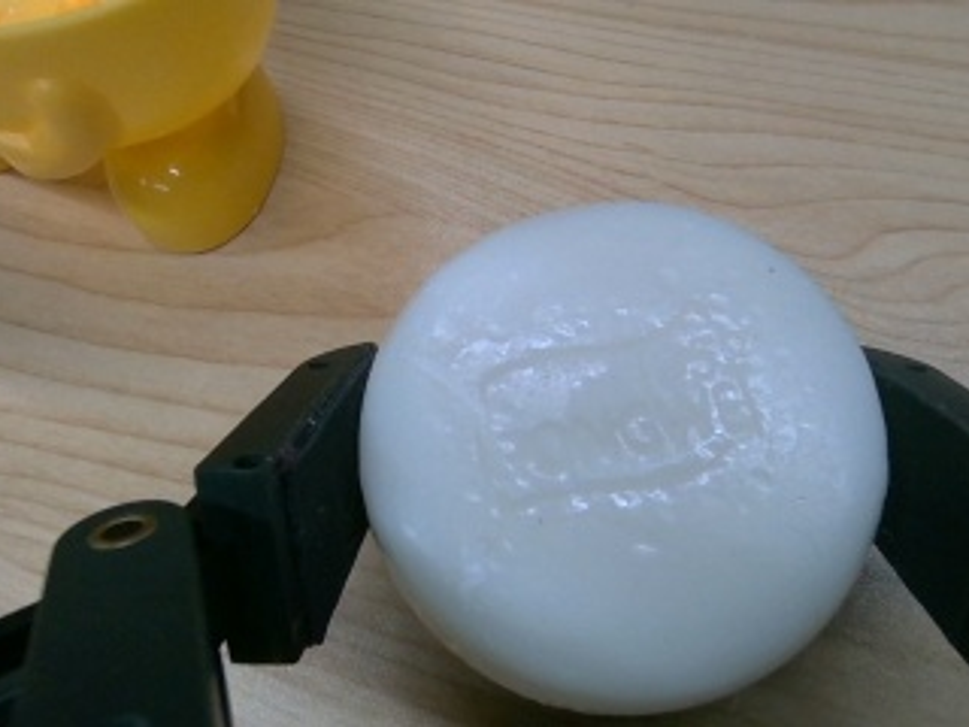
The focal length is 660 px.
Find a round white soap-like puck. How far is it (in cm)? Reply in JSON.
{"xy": [628, 468], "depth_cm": 7.0}
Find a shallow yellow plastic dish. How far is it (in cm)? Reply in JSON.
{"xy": [65, 83], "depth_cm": 9.0}
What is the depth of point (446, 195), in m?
0.136
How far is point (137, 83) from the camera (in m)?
0.094
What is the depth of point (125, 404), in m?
0.121
